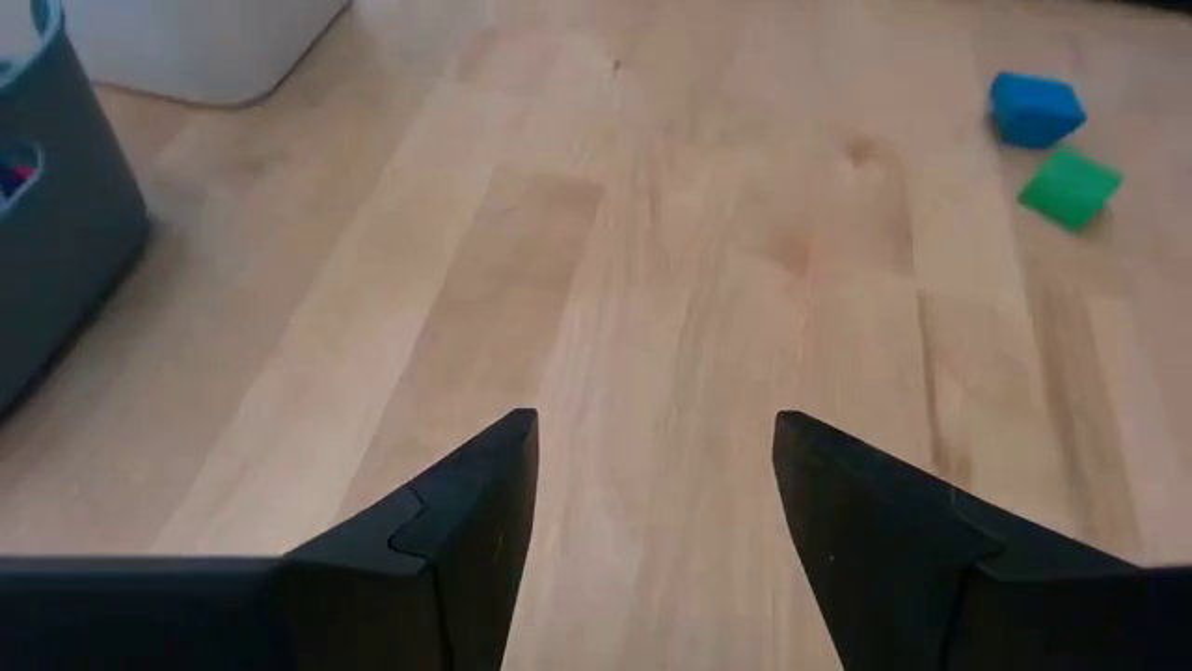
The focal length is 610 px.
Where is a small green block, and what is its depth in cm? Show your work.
Position in the image: (1070, 189)
Edges: (1053, 218), (1087, 159)
Size in pixels = sqrt((1087 - 1053)^2 + (218 - 159)^2) = 68 px
Real size ≈ 3.0 cm
Depth = focal length * real size / size in pixels = 610 * 3.0 / 68 = 26.9 cm
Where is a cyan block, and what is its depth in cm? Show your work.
Position in the image: (1036, 110)
Edges: (1037, 77), (1037, 148)
Size in pixels = 148 - 77 = 71 px
Real size ≈ 3.5 cm
Depth = focal length * real size / size in pixels = 610 * 3.5 / 71 = 30.1 cm
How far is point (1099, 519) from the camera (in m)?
0.202
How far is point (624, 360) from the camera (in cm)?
22.1
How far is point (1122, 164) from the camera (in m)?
0.310
